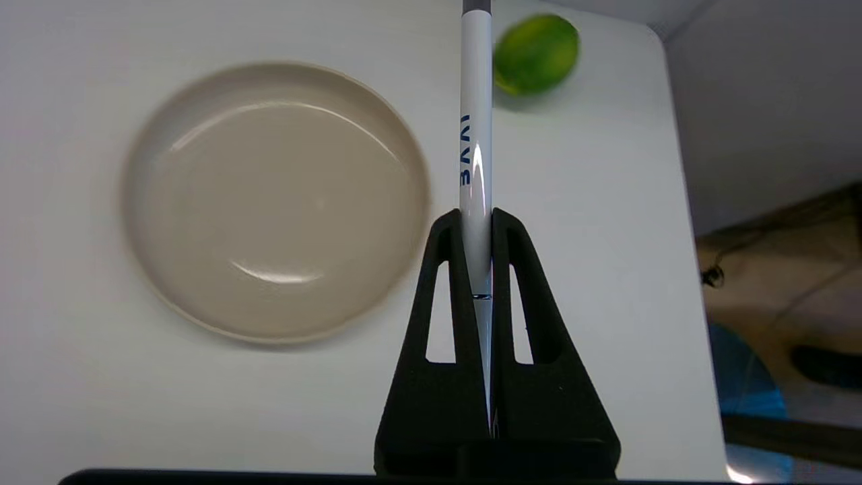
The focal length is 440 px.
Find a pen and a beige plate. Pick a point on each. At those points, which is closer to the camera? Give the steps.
Pen: pixel (475, 135), depth ≈ 14.4 cm
Beige plate: pixel (203, 256), depth ≈ 33.0 cm
Compare the depths: 14.4 < 33.0
Answer: pen
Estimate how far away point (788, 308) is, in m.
1.215
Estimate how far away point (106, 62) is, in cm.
36.4
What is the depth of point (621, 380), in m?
0.378
